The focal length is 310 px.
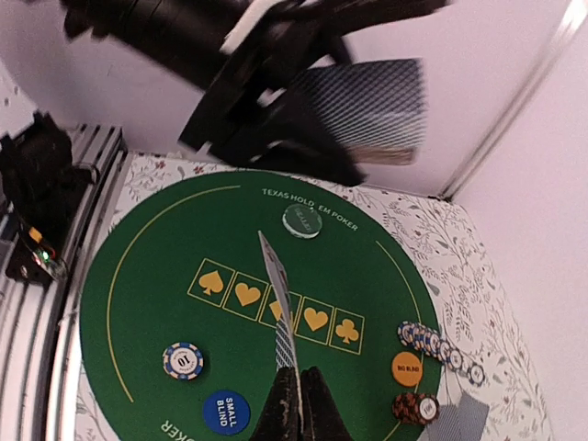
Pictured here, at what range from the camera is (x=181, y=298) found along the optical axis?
34.0 cm

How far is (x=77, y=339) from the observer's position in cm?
26.7

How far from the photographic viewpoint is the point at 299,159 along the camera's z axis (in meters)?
0.171

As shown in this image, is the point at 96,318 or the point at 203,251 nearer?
the point at 96,318

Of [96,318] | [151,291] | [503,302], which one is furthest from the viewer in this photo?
[503,302]

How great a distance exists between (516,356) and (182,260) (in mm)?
575

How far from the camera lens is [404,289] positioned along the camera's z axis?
0.451m

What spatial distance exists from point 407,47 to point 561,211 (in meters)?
0.399

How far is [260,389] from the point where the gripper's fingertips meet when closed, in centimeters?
24.8

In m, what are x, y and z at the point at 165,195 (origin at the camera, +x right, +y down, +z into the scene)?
(-0.188, -0.034, 0.428)

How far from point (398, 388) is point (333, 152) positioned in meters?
0.329

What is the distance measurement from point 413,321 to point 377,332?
70mm

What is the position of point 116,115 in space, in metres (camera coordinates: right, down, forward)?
(-0.317, -0.183, 0.472)

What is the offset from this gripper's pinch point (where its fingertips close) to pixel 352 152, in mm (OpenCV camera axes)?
(29, -88, 71)

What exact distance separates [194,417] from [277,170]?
0.843 feet

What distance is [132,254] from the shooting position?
0.353 m

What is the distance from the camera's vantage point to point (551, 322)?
41.0 cm

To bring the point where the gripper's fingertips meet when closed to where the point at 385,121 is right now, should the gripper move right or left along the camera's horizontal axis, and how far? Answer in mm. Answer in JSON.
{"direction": "right", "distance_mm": 45}

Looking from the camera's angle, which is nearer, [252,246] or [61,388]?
[61,388]

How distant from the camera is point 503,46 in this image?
0.428m

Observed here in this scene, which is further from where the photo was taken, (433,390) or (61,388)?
(433,390)

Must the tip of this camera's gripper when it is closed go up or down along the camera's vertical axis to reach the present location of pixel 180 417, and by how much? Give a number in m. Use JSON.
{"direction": "down", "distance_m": 0.146}

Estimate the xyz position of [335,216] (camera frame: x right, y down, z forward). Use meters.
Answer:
(0.066, -0.004, 0.508)

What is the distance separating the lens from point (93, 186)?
399 millimetres

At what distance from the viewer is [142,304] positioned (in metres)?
0.319

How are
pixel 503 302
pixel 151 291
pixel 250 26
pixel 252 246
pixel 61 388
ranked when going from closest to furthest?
pixel 250 26 → pixel 61 388 → pixel 151 291 → pixel 252 246 → pixel 503 302

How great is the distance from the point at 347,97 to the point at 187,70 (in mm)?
82
